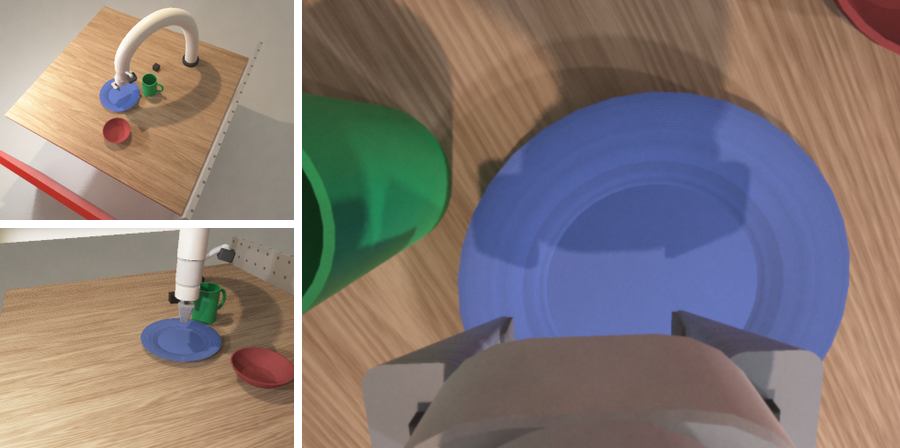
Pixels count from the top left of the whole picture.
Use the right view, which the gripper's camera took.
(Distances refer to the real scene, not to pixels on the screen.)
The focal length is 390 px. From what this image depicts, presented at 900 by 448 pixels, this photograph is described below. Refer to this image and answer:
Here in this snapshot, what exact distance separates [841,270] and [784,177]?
0.196ft

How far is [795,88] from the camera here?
0.199m

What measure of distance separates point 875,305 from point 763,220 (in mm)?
92

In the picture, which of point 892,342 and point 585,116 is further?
point 892,342

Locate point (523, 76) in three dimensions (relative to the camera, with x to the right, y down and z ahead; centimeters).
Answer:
(-3.8, -7.2, 19.1)

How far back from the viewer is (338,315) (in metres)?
0.213

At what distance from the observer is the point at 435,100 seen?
192 millimetres

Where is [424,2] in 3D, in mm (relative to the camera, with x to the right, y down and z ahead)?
(-82, -103, 182)

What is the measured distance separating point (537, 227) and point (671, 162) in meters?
0.075

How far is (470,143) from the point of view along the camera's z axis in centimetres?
19.7

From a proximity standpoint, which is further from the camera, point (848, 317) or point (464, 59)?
point (848, 317)

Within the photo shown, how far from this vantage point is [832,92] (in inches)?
7.90

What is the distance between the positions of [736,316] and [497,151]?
0.521 feet

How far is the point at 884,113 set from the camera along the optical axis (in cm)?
20.4

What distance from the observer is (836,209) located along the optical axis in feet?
0.649

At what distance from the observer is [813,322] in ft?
0.701

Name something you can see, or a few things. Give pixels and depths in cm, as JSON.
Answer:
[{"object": "plate", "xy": [659, 228], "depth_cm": 20.7}, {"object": "mug", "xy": [357, 190], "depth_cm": 11.6}]
